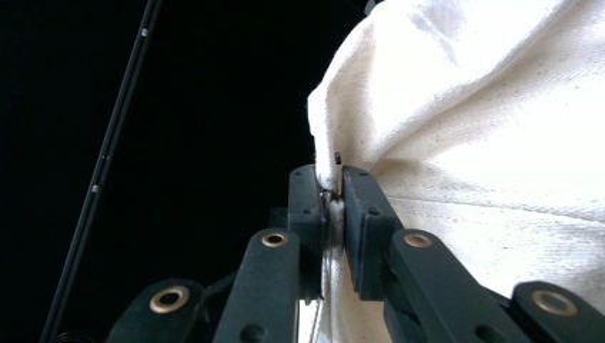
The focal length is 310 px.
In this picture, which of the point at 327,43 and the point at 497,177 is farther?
the point at 327,43

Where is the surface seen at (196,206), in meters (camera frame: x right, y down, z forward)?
(-0.422, 0.141, 1.238)

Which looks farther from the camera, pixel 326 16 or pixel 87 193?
pixel 326 16

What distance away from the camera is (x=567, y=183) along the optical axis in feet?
0.497

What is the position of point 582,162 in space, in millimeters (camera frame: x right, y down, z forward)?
(136, -4, 149)

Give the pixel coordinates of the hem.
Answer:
(330, 167)

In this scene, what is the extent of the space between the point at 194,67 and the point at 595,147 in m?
1.193

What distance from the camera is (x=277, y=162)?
136.7 cm

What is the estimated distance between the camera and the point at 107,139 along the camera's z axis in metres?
1.054

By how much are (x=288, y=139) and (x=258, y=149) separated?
145 millimetres

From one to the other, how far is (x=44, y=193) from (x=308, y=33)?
44.77 inches

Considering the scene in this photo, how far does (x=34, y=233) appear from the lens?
39.58 inches

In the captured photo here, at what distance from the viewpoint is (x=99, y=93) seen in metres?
1.026

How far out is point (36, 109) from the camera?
95.3 centimetres

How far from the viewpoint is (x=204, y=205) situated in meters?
1.253

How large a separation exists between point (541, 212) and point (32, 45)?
1267 millimetres

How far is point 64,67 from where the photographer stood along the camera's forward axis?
0.970 meters

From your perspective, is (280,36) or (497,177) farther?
(280,36)
